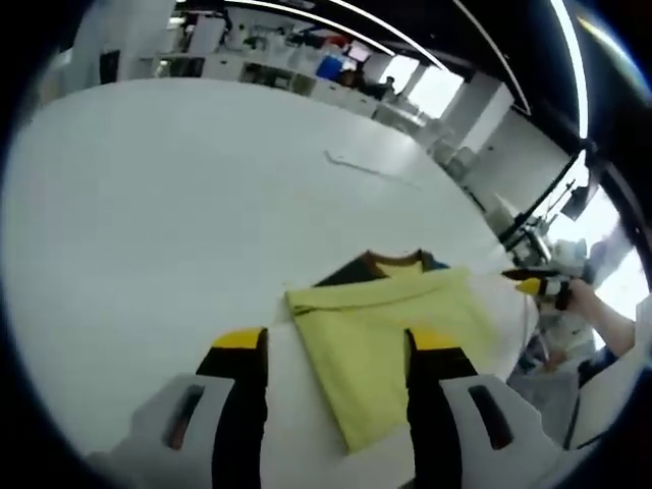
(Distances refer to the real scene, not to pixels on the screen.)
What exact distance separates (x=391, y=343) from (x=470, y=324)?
7.49 inches

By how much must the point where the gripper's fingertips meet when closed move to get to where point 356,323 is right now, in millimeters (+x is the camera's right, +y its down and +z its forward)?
(26, 43, 103)

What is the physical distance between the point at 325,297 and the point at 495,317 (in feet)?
1.33

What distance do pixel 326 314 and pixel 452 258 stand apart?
341 mm

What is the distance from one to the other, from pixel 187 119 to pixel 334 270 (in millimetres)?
471

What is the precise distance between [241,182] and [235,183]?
0.41 inches

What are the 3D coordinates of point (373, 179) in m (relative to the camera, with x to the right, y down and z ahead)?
(0.092, -0.141, 0.495)

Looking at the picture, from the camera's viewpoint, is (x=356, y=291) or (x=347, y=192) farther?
(x=347, y=192)

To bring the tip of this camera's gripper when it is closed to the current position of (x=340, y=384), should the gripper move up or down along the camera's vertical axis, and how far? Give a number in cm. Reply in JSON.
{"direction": "down", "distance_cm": 8.9}

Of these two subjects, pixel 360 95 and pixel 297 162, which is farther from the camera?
pixel 360 95

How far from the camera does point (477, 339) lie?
0.945 feet

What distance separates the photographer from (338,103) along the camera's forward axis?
6.695 ft

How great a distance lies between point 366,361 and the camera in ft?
0.66

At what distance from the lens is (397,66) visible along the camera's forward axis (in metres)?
5.81

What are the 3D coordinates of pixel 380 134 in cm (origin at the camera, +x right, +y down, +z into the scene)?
(20.1, -45.8, 85.9)

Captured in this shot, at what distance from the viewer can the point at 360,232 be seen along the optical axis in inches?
13.39

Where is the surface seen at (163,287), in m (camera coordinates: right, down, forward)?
(-0.167, 0.047, 0.158)

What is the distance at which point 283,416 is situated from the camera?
5.32 inches

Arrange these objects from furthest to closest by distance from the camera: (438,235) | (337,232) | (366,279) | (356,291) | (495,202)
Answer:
(495,202), (438,235), (337,232), (366,279), (356,291)

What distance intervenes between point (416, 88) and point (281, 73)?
16.198 ft

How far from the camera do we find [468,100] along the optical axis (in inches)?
120.84

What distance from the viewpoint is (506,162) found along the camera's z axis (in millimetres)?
3549

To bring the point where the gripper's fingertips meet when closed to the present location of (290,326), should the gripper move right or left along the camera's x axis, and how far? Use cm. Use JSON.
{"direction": "left", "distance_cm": 4.0}

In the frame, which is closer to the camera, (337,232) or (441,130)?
(337,232)

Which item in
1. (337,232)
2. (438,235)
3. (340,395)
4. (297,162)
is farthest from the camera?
(438,235)

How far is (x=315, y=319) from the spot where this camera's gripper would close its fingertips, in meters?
0.09

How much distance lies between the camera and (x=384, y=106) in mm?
2254
